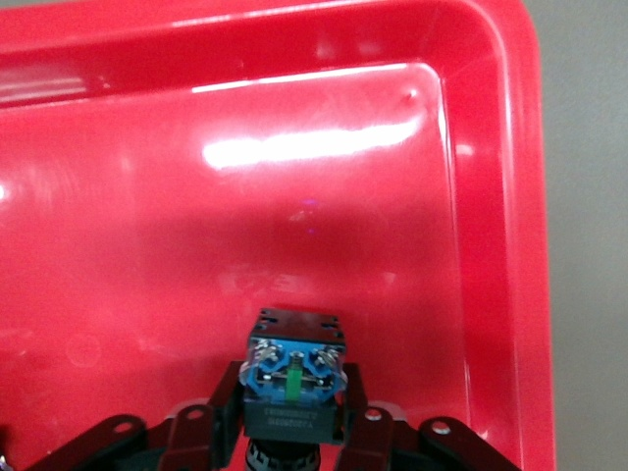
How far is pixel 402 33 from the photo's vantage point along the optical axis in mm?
144

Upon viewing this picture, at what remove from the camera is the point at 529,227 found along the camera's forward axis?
13.5cm

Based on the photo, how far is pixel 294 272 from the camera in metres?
0.167

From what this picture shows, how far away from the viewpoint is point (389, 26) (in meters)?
0.140

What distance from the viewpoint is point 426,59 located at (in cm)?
15.4

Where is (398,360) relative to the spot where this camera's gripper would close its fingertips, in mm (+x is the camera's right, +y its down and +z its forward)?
(47, -8, 7)

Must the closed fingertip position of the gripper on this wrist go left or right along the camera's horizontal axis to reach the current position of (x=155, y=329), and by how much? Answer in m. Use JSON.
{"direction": "left", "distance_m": 0.062}

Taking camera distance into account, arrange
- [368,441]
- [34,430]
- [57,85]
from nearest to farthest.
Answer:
[368,441]
[57,85]
[34,430]

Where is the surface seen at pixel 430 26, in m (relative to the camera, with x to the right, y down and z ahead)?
(0.042, -0.079, 0.139)

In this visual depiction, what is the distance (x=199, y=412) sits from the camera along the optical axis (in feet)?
0.382

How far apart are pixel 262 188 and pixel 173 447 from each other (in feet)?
0.331

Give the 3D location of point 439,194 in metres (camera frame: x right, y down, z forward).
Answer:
(0.052, -0.019, 0.162)

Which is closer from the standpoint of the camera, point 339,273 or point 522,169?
point 522,169

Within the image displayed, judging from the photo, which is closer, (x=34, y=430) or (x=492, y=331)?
(x=492, y=331)

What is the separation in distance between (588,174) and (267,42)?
14.4 centimetres

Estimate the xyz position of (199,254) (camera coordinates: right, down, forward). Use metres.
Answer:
(-0.051, 0.006, 0.166)

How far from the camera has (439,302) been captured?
168 millimetres

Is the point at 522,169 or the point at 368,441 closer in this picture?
the point at 368,441

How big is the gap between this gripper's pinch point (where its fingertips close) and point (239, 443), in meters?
0.040

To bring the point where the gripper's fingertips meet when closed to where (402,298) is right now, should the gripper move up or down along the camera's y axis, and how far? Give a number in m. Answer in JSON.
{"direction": "up", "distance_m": 0.036}

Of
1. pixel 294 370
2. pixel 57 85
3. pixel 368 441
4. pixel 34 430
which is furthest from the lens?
pixel 34 430

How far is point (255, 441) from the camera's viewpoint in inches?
5.35

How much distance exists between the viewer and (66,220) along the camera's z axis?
0.164 metres

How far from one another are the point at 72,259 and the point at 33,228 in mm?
21

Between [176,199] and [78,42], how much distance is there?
0.212ft

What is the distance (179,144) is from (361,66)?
83 mm
